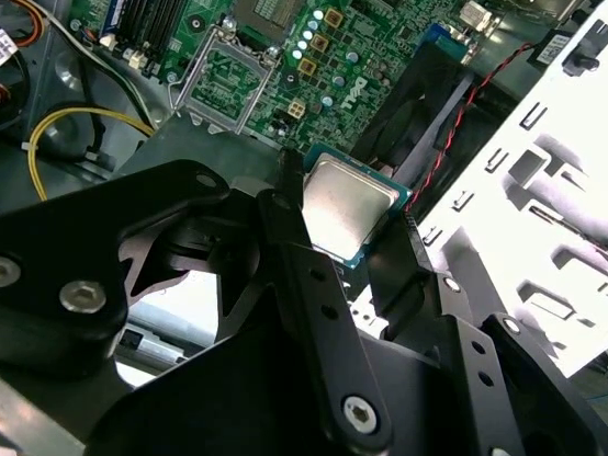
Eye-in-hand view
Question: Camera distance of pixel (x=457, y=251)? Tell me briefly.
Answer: From the lens, pixel (x=457, y=251) is about 40.6 centimeters away.

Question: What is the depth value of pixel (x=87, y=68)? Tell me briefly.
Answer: The distance from the camera to pixel (x=87, y=68) is 33.1 centimeters.

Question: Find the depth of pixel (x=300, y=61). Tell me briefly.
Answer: From where the picture was taken, pixel (x=300, y=61) is about 31.1 centimeters away.

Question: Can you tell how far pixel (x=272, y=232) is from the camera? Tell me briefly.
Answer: The range from the camera to pixel (x=272, y=232) is 9.9 centimeters.

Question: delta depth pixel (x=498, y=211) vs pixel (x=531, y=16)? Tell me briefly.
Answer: The range offset of pixel (x=498, y=211) beyond pixel (x=531, y=16) is 15.7 centimeters.

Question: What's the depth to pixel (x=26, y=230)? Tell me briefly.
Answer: Pixel (x=26, y=230) has a depth from the camera of 7.2 centimeters.

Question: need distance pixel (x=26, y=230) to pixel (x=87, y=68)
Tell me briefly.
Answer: As the crow flies, pixel (x=26, y=230) to pixel (x=87, y=68) is 31.1 centimeters.

